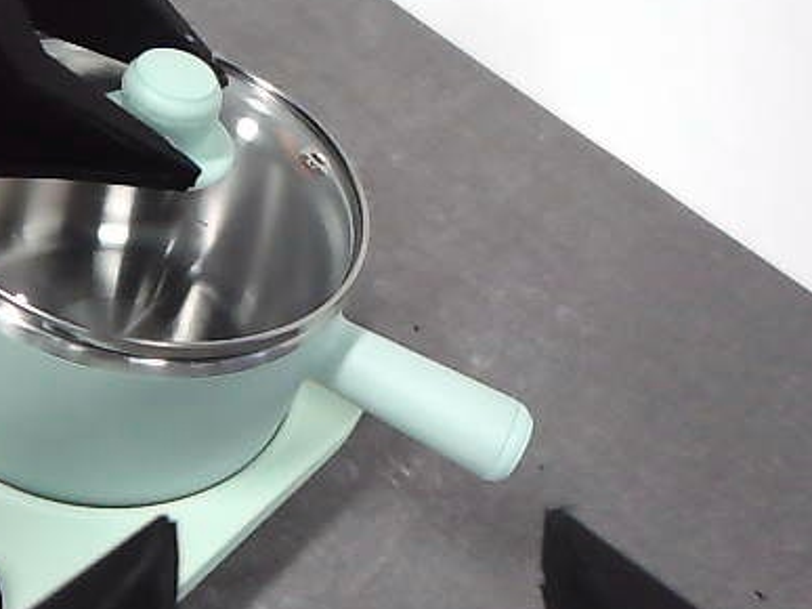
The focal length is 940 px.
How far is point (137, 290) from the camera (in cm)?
37.7
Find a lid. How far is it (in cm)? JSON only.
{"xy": [36, 263], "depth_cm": 36.4}
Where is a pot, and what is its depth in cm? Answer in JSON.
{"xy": [112, 343], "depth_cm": 27.6}
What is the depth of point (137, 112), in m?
0.304
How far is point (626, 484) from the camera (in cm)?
51.1
